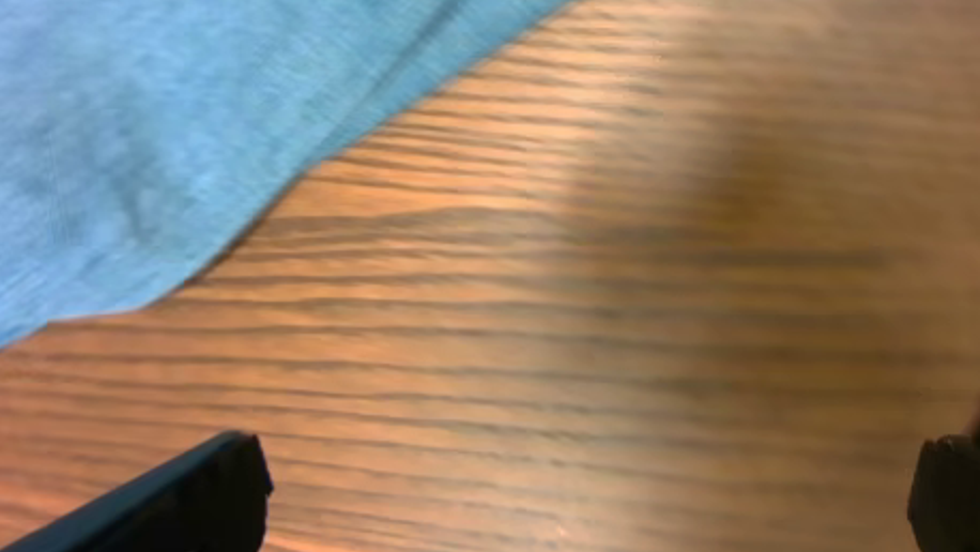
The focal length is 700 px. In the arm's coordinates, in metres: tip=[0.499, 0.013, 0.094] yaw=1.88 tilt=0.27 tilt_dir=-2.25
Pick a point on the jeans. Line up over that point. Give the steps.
Jeans: pixel (234, 28)
Spot straight below the gripper: (645, 275)
Gap right in the picture ≈ -0.119 m
Gap up in the picture ≈ 0.066 m
Picture right, in the arm's axes = (cos(yaw), sin(yaw)) = (cos(1.88), sin(1.88)) = (-0.304, 0.953)
Picture up, in the arm's axes = (-sin(yaw), cos(yaw)) = (-0.953, -0.304)
Move = gap right × picture right + gap up × picture up = -0.119 × (-0.304, 0.953) + 0.066 × (-0.953, -0.304) = (-0.027, -0.133) m
Target = tip + move = (0.499, 0.013) + (-0.027, -0.133) = (0.472, -0.120) m
Length of the move = √((-0.027)² + (-0.133)²) = 0.136 m
Lined up already (within 0.02 m)? 0.136 ≥ 0.02, so no
